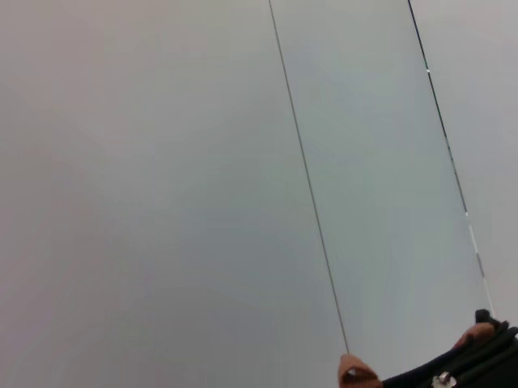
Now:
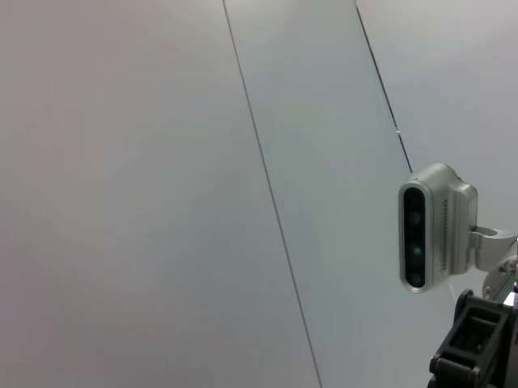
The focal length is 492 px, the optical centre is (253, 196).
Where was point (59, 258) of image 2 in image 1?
[92, 173]
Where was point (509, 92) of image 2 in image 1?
out of view
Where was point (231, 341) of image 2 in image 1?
[254, 260]
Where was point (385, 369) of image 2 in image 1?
[399, 294]
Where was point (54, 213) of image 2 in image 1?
[86, 130]
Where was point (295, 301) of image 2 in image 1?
[316, 227]
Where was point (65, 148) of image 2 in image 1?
[95, 65]
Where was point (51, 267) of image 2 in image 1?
[85, 182]
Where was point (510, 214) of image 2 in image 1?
out of view
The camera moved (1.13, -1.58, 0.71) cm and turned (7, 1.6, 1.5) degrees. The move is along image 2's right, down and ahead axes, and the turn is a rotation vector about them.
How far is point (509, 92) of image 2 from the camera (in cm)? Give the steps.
In image 1: out of view, so can't triangulate
Depth ≈ 75.5 cm
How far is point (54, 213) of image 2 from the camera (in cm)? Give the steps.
In image 1: (86, 130)
Lens distortion: small
With the camera's turn undone = (86, 130) rotated by (-7, -1.6, -1.5) degrees = (71, 195)
Disparity in y = 195 - 213 = -18 px
Pixels from centre = 195 - 196 = -1 px
Depth = (focal length · move down - pixels from centre · move ahead) / disparity = (492 · (-1.58) - (-1) · 0.71) / (-18) = (-777.36 - (-0.71)) / (-18) = -776.65 / (-18) = 43.1 cm
